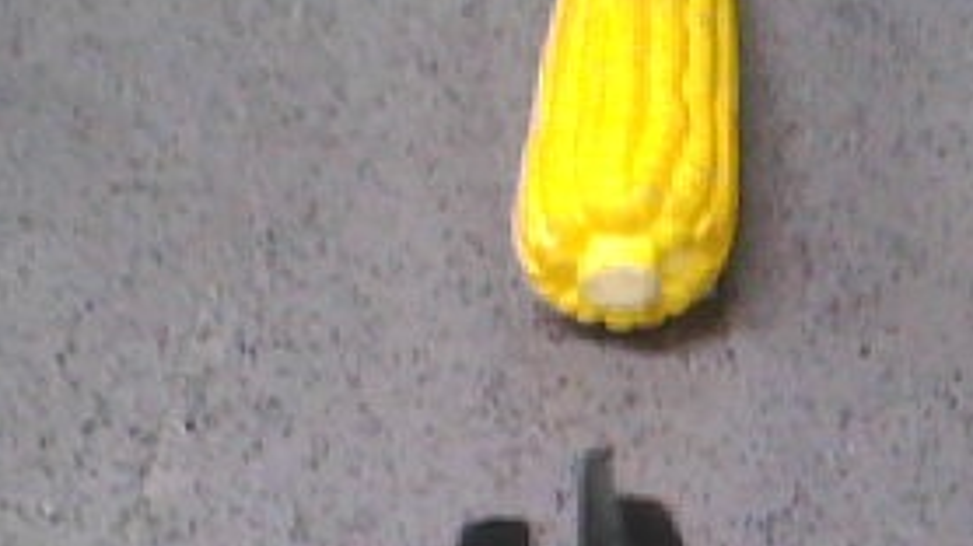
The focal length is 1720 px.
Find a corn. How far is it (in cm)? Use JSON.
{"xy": [624, 211], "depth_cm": 37.1}
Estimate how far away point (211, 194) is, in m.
0.438
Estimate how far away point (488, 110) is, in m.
0.461
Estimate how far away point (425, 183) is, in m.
0.440
